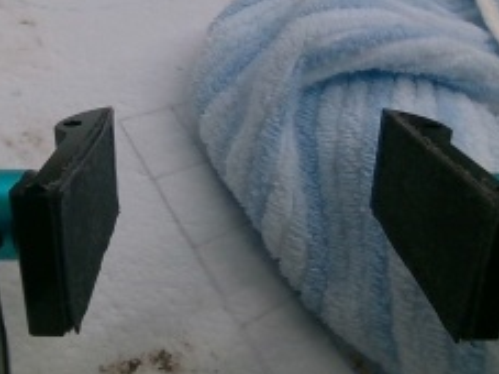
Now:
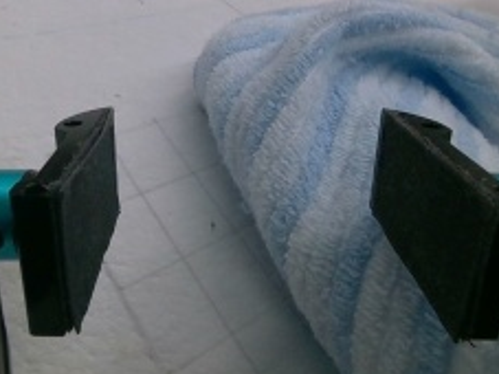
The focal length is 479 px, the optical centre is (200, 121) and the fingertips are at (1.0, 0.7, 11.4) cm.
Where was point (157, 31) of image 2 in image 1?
[211, 9]
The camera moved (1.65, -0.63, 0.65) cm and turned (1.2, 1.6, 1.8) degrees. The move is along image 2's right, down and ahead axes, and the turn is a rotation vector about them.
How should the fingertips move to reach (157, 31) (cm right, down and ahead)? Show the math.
Same point in image 1: (211, 9)
Lens distortion: small
With the camera's turn undone = (211, 9) rotated by (-1.2, -1.6, -1.8) degrees = (194, 19)
Parallax in x = 194 − 157 = 37 px
Pixels from centre = 194 − 200 = -6 px
Depth = (focal length × move right − pixels from centre × move ahead) ÷ parallax = (479 × 1.65 − (-6) × 0.65) ÷ 37 = (790.35 − (-3.9)) ÷ 37 = 794.25 ÷ 37 = 21.5 cm
Right of the camera = (x − centre x) × depth ÷ focal length = (157 − 200) × 21.5 ÷ 479 = -1.9 cm
Down from the camera = (y − centre y) × depth ÷ focal length = (31 − 121) × 21.5 ÷ 479 = -4.0 cm
From the fingertips = (right, down, depth) − fingertips = (-1.9, -4.0, 21.5) − (1.0, 0.7, 11.4) = (-2.9, -4.7, 10.1) cm
If I closed now, would that point be between the fingertips? no
